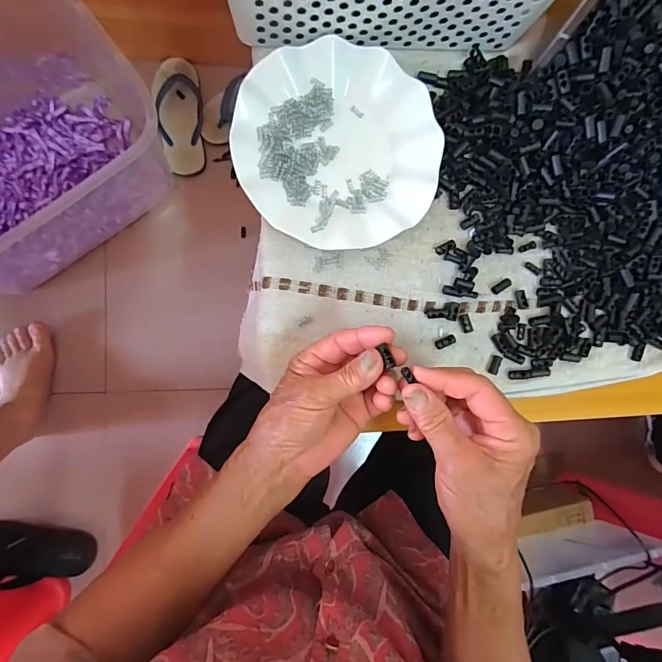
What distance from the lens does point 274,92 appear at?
360 mm

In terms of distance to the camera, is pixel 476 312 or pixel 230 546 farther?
pixel 476 312

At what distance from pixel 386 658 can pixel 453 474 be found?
159mm

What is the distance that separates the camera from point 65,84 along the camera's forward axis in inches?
31.62

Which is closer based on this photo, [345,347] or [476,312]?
[345,347]

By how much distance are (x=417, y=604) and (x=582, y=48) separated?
1.736ft

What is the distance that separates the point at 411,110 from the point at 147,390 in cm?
73.6

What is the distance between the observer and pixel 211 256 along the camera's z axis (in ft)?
2.906

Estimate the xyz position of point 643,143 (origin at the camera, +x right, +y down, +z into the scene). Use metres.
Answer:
(0.279, -0.167, 0.362)

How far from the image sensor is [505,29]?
14.48 inches

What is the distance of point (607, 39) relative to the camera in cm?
32.8

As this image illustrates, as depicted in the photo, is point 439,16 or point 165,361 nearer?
point 439,16

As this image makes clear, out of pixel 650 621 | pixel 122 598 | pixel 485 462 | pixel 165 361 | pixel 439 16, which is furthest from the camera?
pixel 165 361

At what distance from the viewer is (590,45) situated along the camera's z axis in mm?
331

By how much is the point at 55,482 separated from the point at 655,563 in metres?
0.997

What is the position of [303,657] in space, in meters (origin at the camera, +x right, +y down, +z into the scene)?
(-0.020, 0.233, 0.290)

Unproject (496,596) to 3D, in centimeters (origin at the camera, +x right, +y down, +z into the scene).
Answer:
(11.5, 18.5, 28.2)

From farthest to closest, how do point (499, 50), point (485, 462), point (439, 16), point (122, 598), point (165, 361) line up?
1. point (165, 361)
2. point (499, 50)
3. point (439, 16)
4. point (122, 598)
5. point (485, 462)

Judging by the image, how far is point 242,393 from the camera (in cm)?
44.3

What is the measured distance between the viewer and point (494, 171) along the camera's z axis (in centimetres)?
38.4

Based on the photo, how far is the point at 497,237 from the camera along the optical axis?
385mm

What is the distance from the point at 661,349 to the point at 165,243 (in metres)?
0.825

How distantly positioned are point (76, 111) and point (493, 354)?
0.882m
